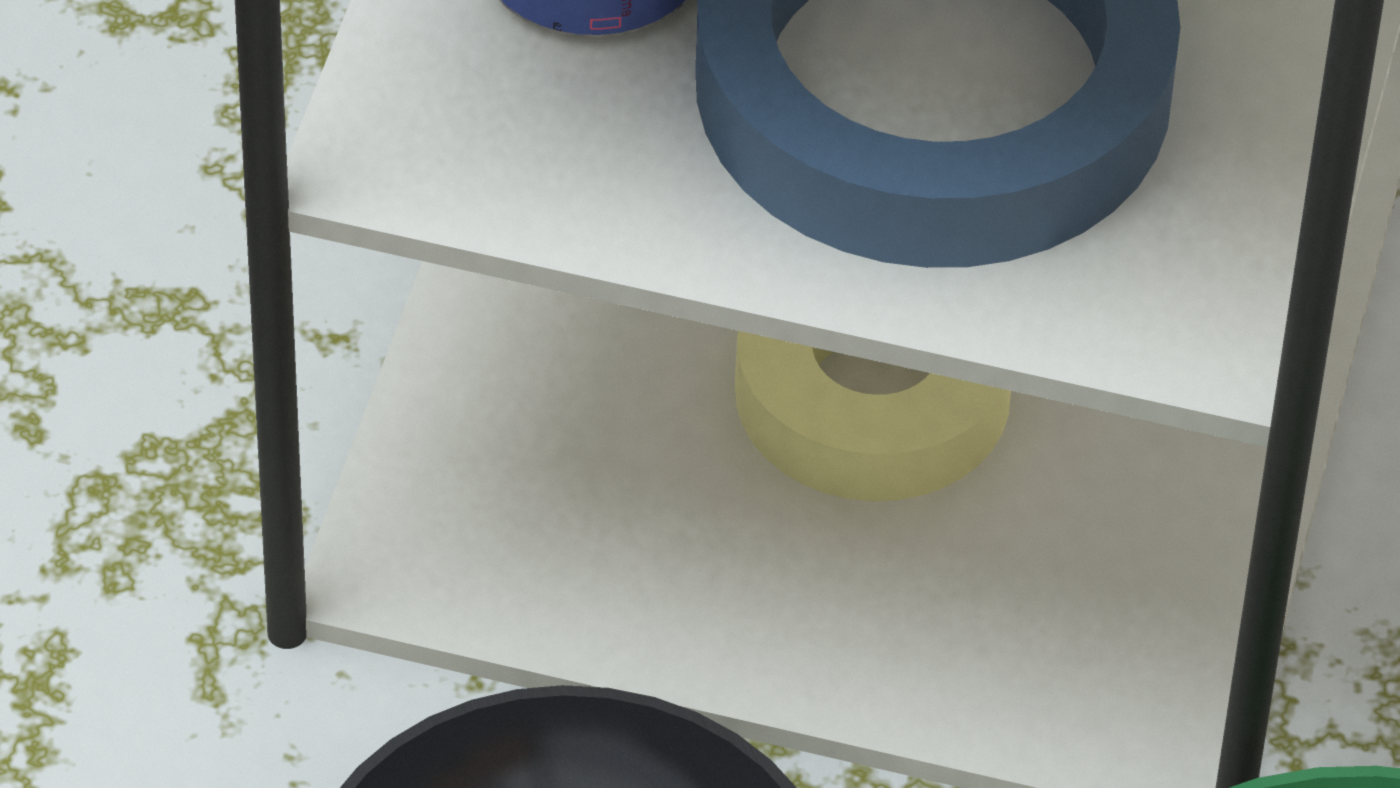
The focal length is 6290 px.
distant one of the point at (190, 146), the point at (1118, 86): The point at (190, 146).
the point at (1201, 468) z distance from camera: 1.57 m.
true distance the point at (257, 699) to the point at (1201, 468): 0.24 m.
